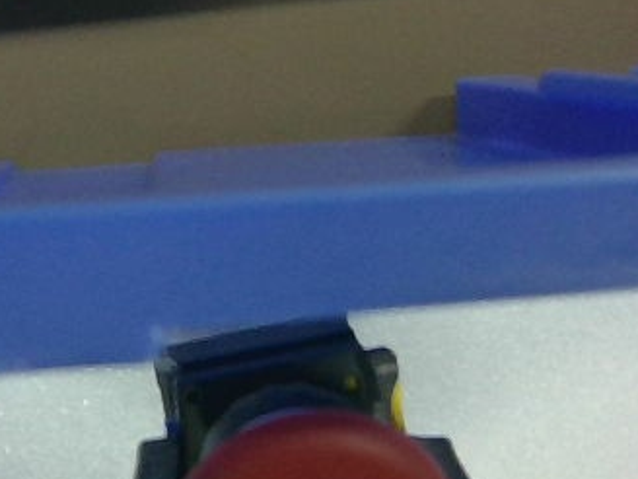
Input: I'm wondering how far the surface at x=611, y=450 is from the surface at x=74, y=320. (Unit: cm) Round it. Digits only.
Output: 17
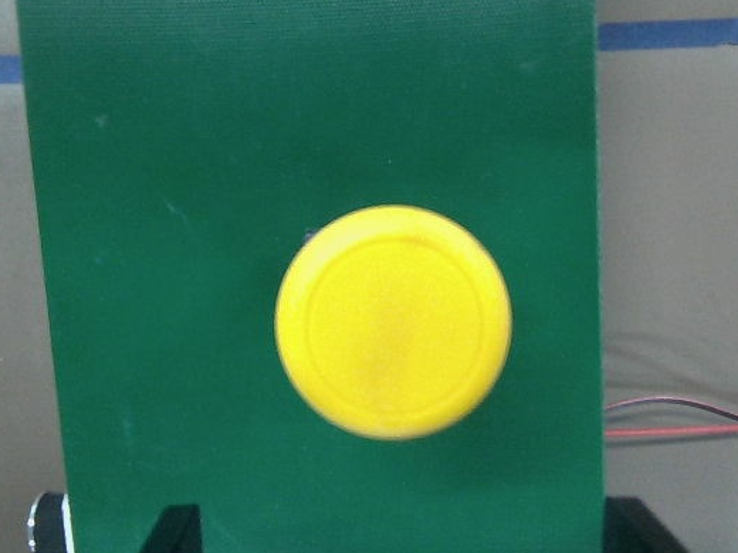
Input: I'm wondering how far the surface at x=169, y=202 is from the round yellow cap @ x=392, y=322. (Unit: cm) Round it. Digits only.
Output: 7
